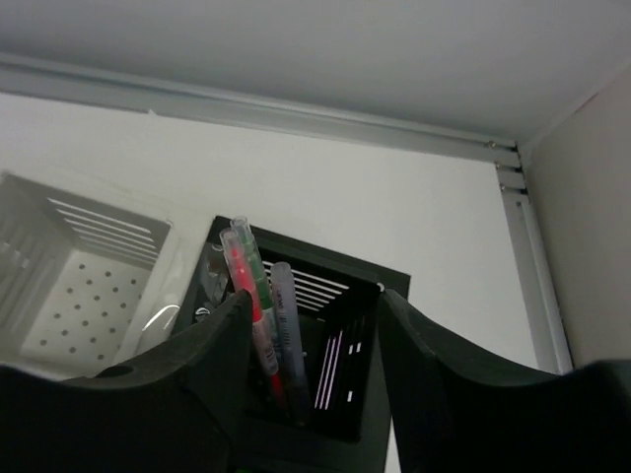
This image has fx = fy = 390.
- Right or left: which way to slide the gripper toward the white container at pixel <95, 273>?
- Left
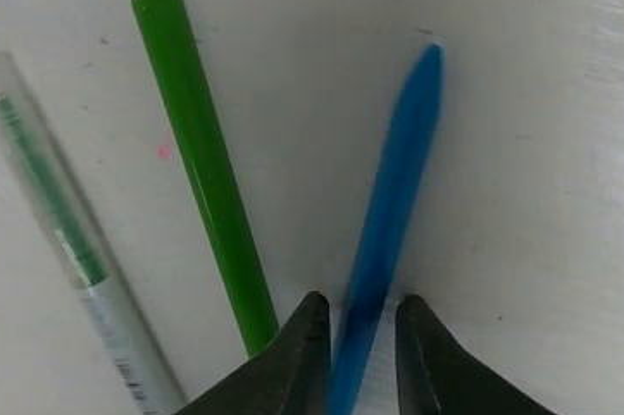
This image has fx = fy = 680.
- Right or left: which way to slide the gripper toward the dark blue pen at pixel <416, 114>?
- Right
